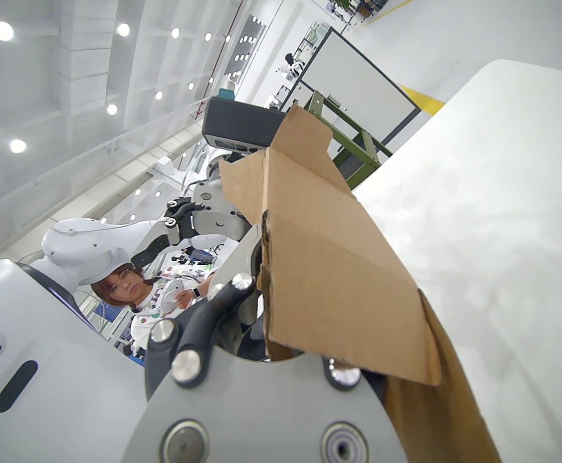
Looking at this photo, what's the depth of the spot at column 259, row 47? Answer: 5326 mm
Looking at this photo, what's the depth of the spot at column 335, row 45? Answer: 1138 mm
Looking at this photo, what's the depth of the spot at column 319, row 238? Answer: 82 mm
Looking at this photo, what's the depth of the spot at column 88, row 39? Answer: 3014 mm
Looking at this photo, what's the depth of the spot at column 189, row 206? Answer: 209 mm
